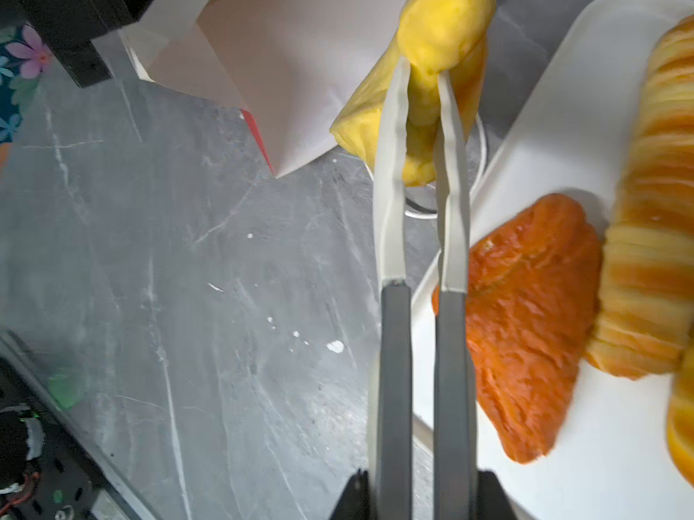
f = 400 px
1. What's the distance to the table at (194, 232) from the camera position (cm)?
About 38.8 centimeters.
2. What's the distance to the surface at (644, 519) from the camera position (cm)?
About 19.2 centimeters.
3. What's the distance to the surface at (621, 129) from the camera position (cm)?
About 22.6 centimeters.
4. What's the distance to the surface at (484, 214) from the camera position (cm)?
About 26.0 centimeters.
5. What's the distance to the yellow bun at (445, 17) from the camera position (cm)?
About 13.2 centimeters.
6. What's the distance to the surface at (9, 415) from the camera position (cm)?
About 42.0 centimeters.
